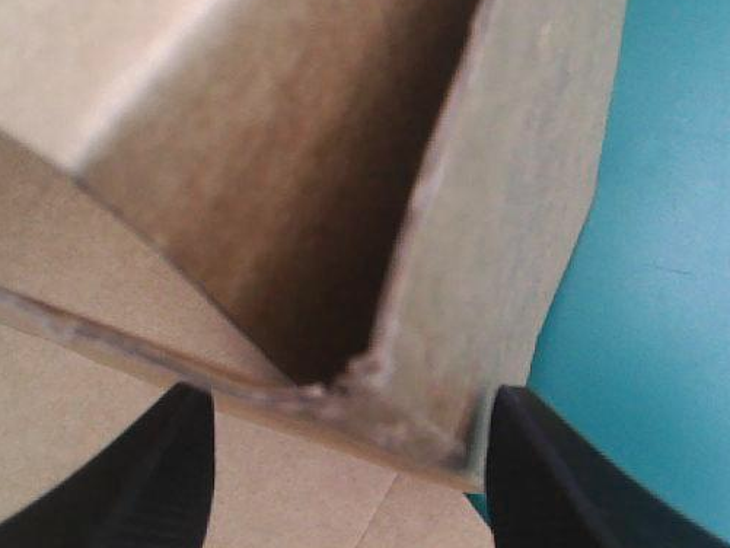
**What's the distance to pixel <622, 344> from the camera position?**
23.0 cm.

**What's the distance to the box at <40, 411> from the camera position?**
30.8 cm.

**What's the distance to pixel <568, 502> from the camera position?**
8.7 cm.

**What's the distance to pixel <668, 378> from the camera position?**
22.5 cm.

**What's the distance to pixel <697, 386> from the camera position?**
22.2 cm.

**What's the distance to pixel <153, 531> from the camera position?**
9.0 cm.

